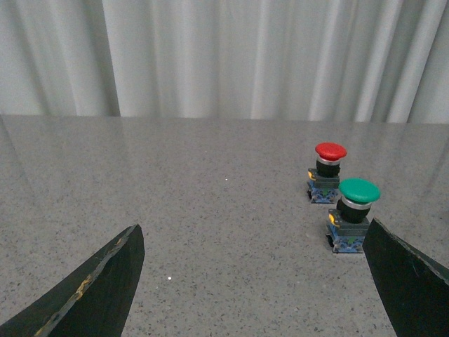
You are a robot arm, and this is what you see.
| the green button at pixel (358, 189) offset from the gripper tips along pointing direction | 14.3 cm |
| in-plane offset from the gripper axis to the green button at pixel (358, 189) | right 11.7 cm, down 8.0 cm |
